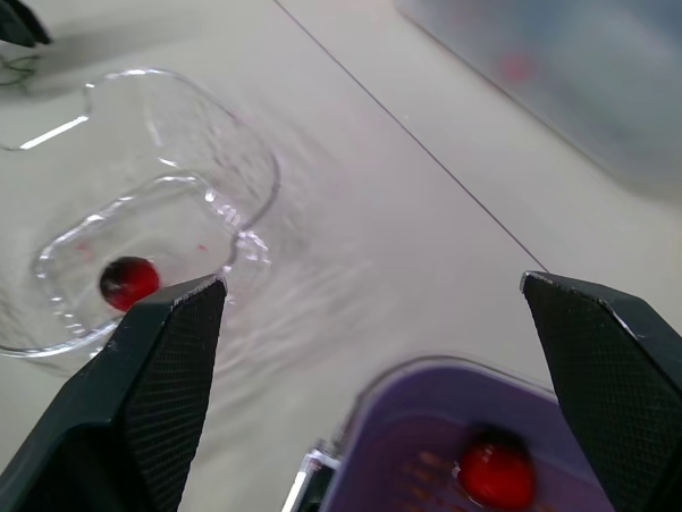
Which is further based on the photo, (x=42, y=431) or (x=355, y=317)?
(x=355, y=317)

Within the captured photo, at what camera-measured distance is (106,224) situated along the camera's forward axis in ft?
0.95

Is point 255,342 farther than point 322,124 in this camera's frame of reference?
No

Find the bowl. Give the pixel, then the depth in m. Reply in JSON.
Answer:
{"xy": [188, 234], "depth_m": 0.286}

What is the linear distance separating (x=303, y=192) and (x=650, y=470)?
26.6 centimetres

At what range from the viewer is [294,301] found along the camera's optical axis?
0.26 metres

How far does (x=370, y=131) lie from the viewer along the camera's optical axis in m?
0.35

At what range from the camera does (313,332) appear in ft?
0.83

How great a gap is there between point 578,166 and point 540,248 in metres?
0.09

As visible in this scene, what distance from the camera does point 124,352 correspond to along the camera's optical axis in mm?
63

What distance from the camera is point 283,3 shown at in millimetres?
443

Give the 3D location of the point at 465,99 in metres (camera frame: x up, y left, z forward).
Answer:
(0.132, -0.105, 0.371)

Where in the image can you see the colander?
[421,416]

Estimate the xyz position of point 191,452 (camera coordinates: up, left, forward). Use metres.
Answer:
(-0.034, 0.026, 0.077)

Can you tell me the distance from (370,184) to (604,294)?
24.7 cm

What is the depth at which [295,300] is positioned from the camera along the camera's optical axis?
0.855ft

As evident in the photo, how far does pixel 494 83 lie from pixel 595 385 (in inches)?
13.78

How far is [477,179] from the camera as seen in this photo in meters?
0.32

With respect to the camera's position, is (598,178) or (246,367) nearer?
(246,367)
